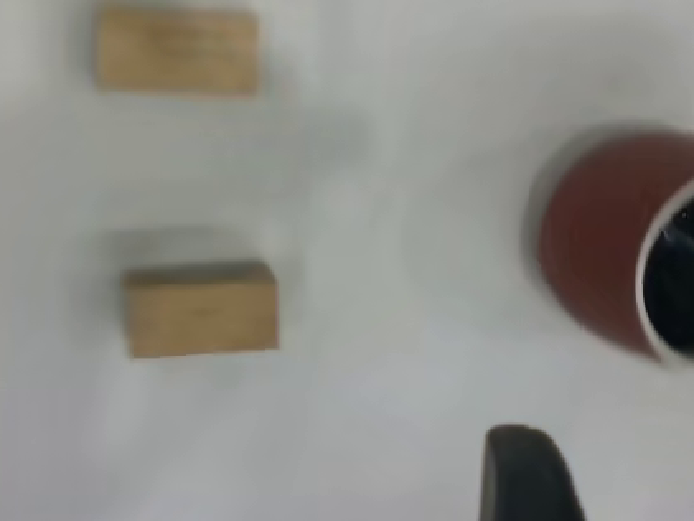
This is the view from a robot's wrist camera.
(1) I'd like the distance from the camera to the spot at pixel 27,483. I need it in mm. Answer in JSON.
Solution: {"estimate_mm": 439}
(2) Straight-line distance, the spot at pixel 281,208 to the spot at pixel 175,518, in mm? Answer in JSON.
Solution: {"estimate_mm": 149}
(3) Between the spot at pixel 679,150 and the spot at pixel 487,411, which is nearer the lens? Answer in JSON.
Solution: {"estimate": "spot at pixel 679,150"}
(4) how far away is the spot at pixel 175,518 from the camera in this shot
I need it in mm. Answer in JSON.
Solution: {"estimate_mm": 456}
